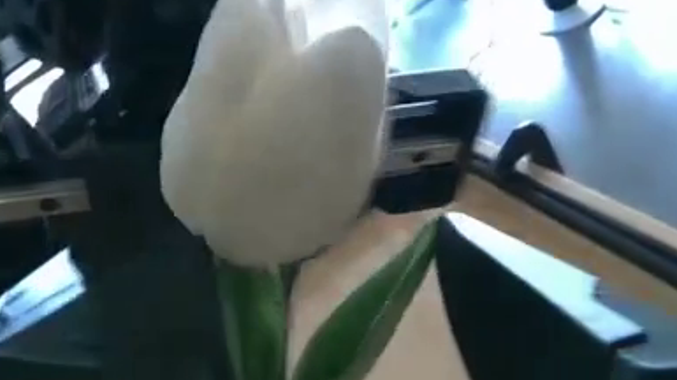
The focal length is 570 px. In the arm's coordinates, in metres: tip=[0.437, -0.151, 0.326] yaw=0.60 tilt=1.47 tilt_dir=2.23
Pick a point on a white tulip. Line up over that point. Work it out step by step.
White tulip: at (275, 132)
Where the gripper would land: (339, 237)
Offset right in the image ≈ 0.000 m
Offset up in the image ≈ -0.001 m
Image right, in the arm's axes = (cos(yaw), sin(yaw)) = (cos(0.60), sin(0.60)) = (0.825, 0.565)
Image up, in the arm's axes = (-sin(yaw), cos(yaw)) = (-0.565, 0.825)
Move = offset right × image right + offset up × image up = 0.000 × (0.825, 0.565) + (-0.001) × (-0.565, 0.825) = (0.001, -0.001) m
Goal = tip + move = (0.437, -0.151) + (0.001, -0.001) = (0.438, -0.152) m
Length of the move = √(0.001² + (-0.001)²) = 0.001 m
Already lined up (within 0.02 m)? 0.001 < 0.02, so yes
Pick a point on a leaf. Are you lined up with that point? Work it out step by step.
Leaf: at (250, 291)
Where the gripper would land: (339, 237)
Offset right in the image ≈ -0.023 m
Offset up in the image ≈ 0.002 m
Image right, in the arm's axes = (cos(yaw), sin(yaw)) = (cos(0.60), sin(0.60)) = (0.825, 0.565)
Image up, in the arm's axes = (-sin(yaw), cos(yaw)) = (-0.565, 0.825)
Move = offset right × image right + offset up × image up = -0.023 × (0.825, 0.565) + 0.002 × (-0.565, 0.825) = (-0.020, -0.011) m
Goal = tip + move = (0.437, -0.151) + (-0.020, -0.011) = (0.417, -0.162) m
Length of the move = √((-0.020)² + (-0.011)²) = 0.023 m
Lined up (within 0.02 m)? 0.023 ≥ 0.02, so no
